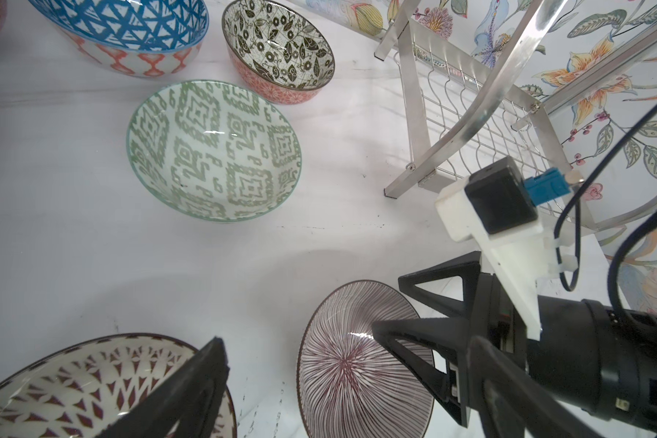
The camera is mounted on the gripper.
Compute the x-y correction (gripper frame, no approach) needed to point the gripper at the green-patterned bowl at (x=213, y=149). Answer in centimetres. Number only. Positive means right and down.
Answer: (-12.2, -3.3)
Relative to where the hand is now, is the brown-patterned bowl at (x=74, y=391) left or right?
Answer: left
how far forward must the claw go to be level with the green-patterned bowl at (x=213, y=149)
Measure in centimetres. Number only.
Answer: 16.9
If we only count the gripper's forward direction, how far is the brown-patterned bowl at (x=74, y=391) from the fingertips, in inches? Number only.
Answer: 1.0
